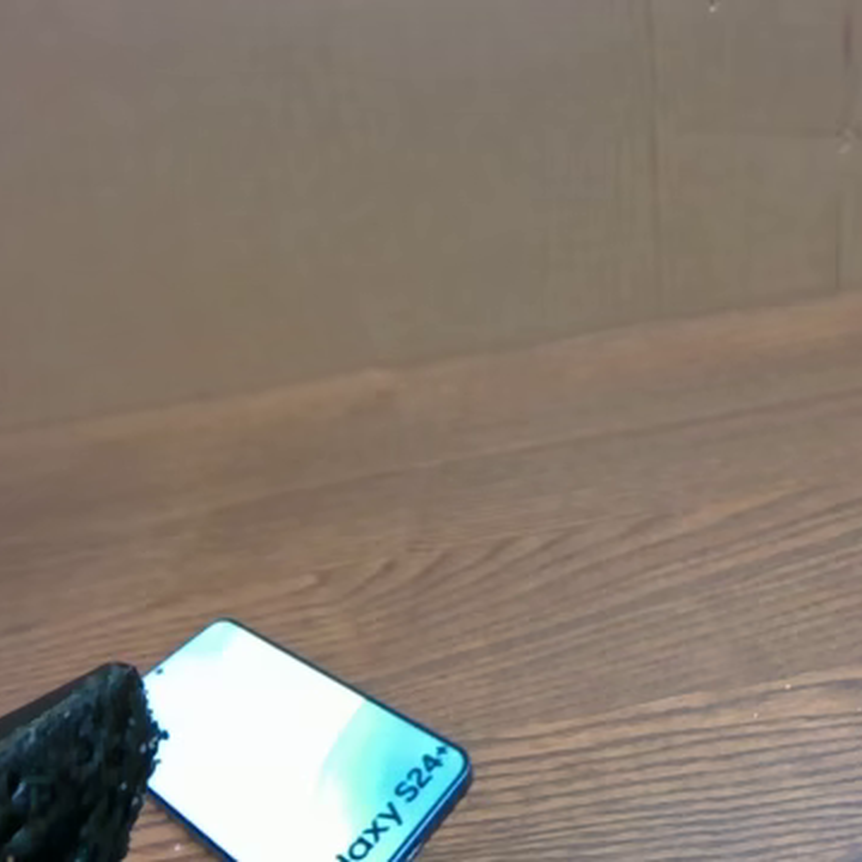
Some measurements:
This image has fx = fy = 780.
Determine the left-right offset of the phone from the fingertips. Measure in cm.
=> left 8.4
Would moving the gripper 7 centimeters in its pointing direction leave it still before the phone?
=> yep
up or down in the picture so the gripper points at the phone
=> down
